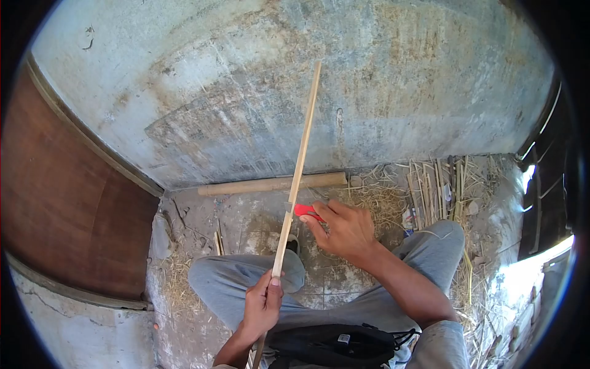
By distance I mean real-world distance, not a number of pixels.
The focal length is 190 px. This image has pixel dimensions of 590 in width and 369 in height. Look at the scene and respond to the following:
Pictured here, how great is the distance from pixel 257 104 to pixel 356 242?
0.539 m

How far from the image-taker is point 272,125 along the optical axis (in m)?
0.705

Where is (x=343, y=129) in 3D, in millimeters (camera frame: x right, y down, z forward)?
(215, -217, 706)

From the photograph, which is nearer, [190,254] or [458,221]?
[458,221]

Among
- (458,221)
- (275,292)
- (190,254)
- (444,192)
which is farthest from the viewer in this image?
(190,254)

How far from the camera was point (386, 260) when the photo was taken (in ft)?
0.900

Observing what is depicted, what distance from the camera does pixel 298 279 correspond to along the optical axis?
0.693m

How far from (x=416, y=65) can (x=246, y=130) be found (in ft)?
2.208

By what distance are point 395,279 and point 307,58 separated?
57.4cm

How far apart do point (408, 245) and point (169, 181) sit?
4.255ft

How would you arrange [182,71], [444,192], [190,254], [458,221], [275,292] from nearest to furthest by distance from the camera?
[275,292]
[182,71]
[458,221]
[444,192]
[190,254]

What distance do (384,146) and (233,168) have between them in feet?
2.463

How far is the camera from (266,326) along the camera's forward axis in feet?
0.856

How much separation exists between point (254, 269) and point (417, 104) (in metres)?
0.792

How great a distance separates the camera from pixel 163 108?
58.2 cm

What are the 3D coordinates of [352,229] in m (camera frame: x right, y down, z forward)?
(0.100, 0.070, 0.282)

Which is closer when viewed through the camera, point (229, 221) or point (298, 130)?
point (298, 130)

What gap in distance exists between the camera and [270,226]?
904 mm

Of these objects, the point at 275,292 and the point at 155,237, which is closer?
the point at 275,292

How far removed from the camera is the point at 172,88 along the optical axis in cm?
51.1

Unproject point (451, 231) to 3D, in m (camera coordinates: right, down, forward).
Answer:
(0.327, 0.094, 0.268)

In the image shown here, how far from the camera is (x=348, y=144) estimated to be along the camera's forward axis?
780mm

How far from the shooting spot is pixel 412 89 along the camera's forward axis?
49.1 centimetres
